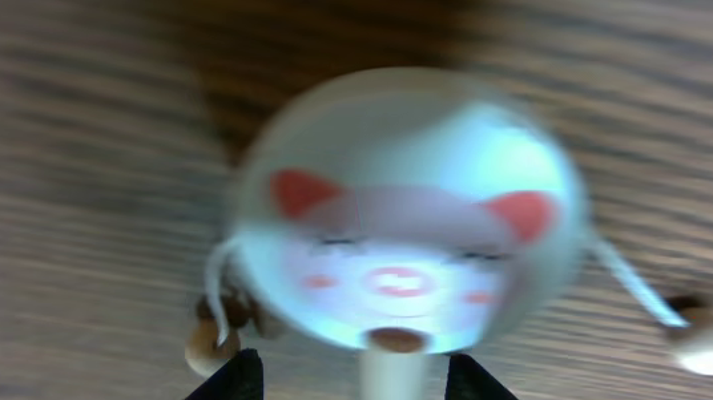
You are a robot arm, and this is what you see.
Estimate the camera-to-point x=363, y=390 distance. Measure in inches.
4.4

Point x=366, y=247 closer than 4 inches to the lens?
yes

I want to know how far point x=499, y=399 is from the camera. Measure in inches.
2.8

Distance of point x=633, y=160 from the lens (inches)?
2.4

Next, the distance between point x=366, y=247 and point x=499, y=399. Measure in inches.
1.4

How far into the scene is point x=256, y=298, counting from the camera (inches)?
3.5

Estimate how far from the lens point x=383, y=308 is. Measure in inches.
2.6

